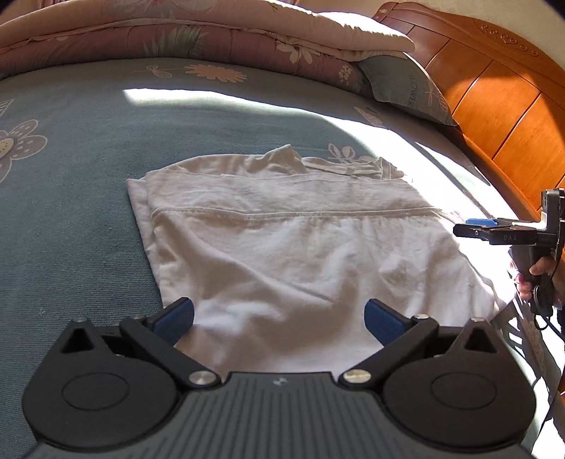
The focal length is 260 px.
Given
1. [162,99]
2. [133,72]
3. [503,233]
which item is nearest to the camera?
[503,233]

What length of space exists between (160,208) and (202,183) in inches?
2.17

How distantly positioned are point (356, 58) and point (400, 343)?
0.963m

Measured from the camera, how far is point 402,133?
0.618 metres

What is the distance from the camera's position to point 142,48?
1.598 ft

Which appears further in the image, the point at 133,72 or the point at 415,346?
the point at 133,72

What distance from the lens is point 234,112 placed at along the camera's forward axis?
0.379m

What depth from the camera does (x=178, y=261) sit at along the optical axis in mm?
180

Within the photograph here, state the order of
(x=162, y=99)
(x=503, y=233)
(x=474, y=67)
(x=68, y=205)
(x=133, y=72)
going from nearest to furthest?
(x=68, y=205) → (x=503, y=233) → (x=162, y=99) → (x=133, y=72) → (x=474, y=67)

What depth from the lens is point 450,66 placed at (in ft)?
2.621

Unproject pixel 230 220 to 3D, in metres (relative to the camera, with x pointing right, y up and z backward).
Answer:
(-0.043, 0.016, -0.225)

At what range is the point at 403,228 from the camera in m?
0.305

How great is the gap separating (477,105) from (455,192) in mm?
629

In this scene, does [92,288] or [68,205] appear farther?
[68,205]

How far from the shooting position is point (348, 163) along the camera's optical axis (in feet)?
1.252

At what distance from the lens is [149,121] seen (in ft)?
0.979

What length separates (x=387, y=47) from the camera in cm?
70.7

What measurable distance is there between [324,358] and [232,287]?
8.3cm

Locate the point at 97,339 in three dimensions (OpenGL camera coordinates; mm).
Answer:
(-61, -34, -68)

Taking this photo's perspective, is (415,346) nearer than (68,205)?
Yes

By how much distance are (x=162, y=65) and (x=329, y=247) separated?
0.588 metres

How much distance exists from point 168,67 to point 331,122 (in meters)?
0.393

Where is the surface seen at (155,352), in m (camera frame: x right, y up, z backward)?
(-0.038, -0.035, -0.069)
